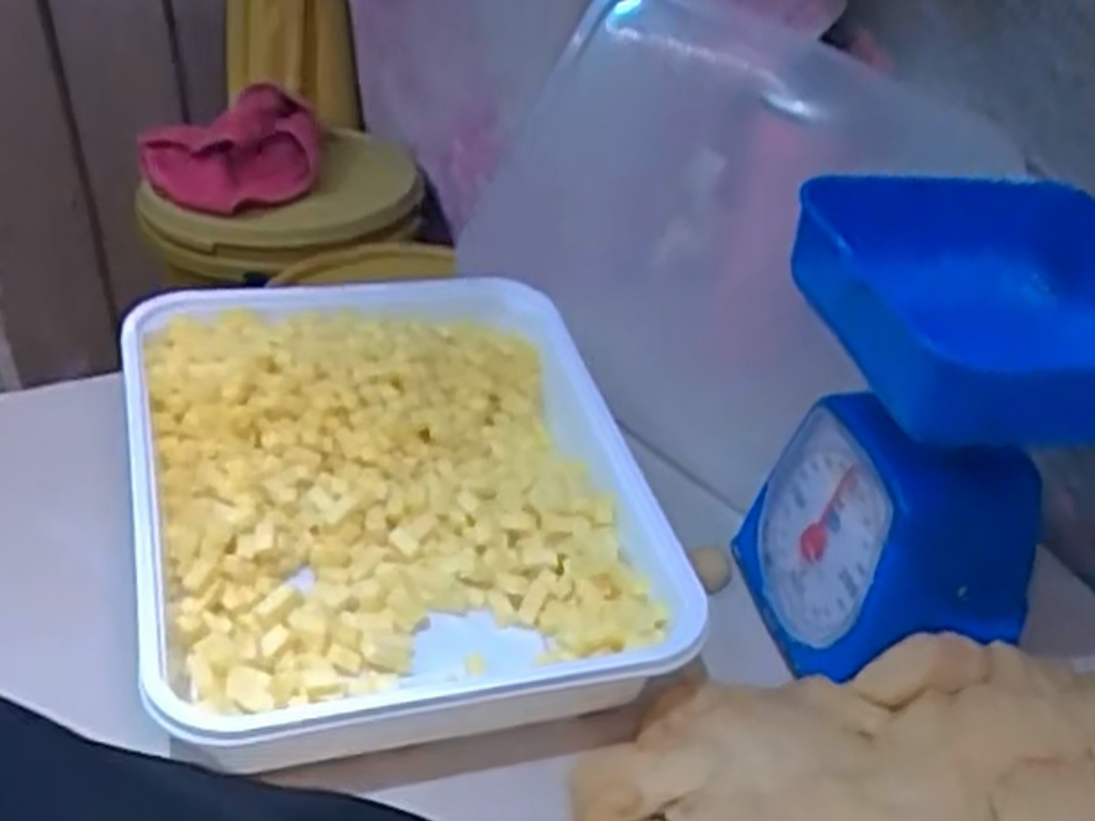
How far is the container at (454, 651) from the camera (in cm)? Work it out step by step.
Edge pixels: (132, 570), (695, 570)
Actual size ≈ 27.5 cm
Apparent size = 695 - 132 = 563 px
Focal length ≈ 1160 px
Depth = focal length * actual size / apparent size = 1160 * 27.5 / 563 = 56.7 cm
